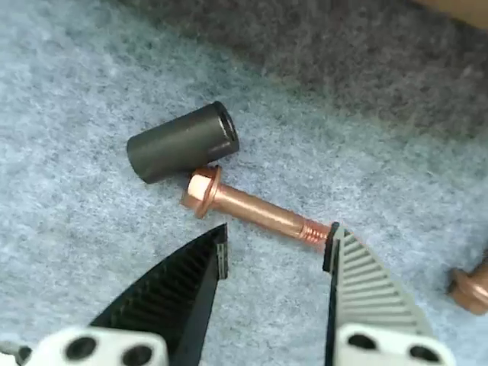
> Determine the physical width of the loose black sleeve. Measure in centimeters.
Something like 1.9 cm.
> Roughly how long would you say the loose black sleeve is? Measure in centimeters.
I'd guess 3.7 cm.
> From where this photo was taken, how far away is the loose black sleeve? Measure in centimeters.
The loose black sleeve sits about 11.3 cm away.
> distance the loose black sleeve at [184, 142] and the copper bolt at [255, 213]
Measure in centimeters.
I'd say 3.7 cm.
